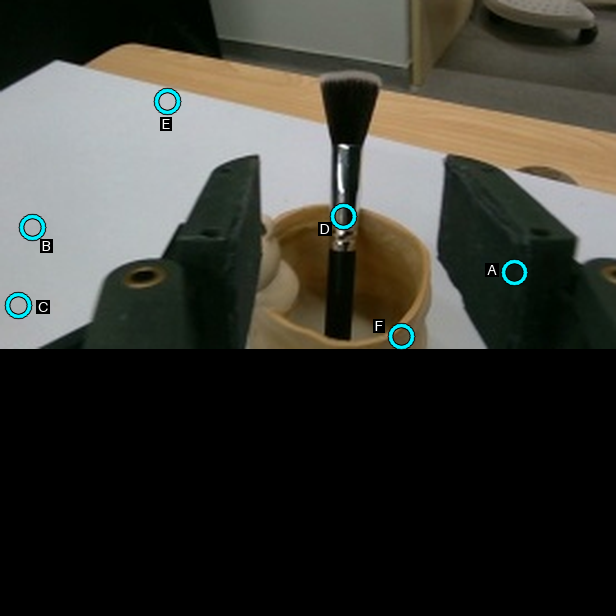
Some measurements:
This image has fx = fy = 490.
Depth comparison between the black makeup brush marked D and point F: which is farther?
My answer is the black makeup brush marked D.
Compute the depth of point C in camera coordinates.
Roughly 30.0 cm from the viewpoint.
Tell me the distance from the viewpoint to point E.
Somewhere near 47.1 cm.
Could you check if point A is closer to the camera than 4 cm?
no
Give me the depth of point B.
I'd estimate 35.5 cm.
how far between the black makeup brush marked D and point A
12.7 cm or so.
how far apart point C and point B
roughly 7.3 cm
